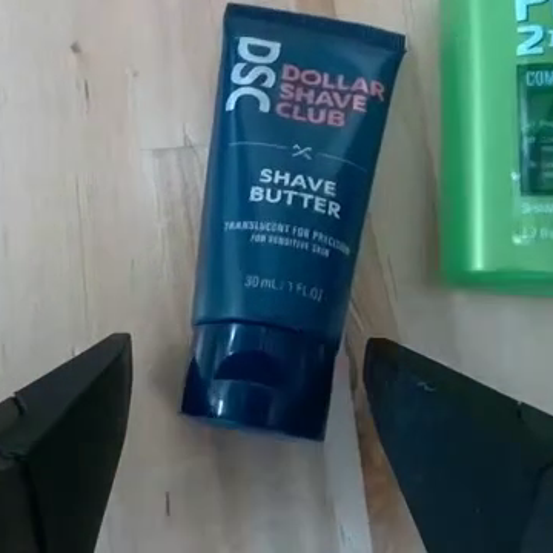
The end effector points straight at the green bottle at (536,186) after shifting 5.7 cm to the right and 3.9 cm up.
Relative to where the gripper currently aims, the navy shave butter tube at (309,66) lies 1.4 cm to the right and 6.3 cm up.
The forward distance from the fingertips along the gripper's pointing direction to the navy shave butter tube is 2.7 cm.
